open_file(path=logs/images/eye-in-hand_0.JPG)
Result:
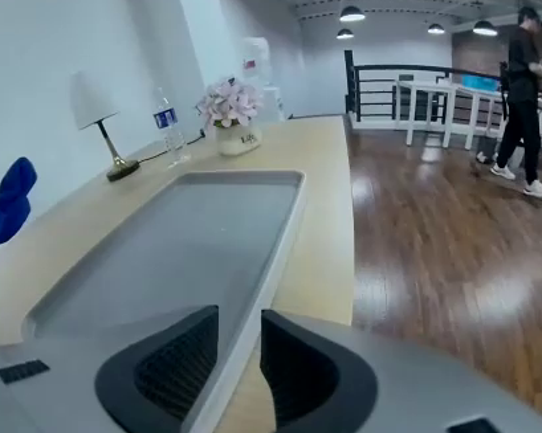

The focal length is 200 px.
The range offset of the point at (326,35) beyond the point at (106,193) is 3.2m.
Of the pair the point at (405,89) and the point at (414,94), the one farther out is the point at (405,89).
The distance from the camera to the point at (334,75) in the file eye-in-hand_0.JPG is 3.9m.
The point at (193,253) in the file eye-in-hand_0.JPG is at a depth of 0.2m.
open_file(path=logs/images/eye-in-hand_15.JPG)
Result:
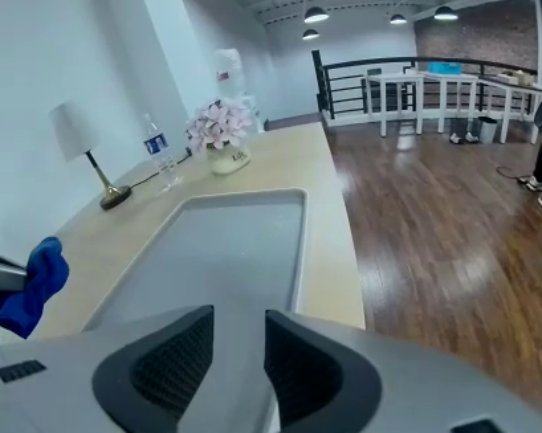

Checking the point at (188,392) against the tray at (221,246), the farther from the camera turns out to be the tray at (221,246).
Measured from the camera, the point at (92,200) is 0.7m away.
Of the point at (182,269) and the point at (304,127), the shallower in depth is the point at (182,269).
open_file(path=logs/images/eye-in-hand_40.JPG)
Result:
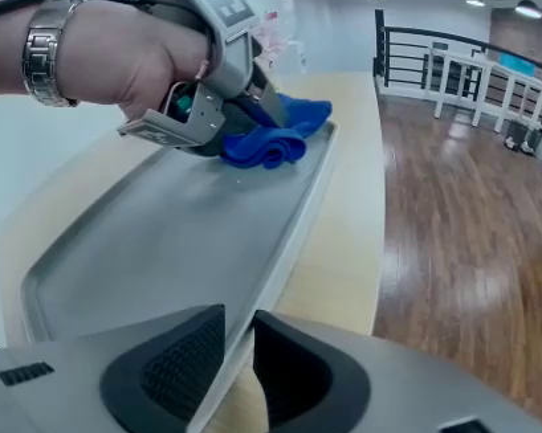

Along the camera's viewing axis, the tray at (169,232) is 0.2m out.
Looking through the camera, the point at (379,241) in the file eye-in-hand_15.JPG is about 1.2m away.
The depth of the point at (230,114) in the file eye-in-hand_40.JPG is 0.2m.
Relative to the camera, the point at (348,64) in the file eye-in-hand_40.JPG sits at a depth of 3.3m.
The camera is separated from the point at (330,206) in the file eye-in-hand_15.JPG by 0.3m.
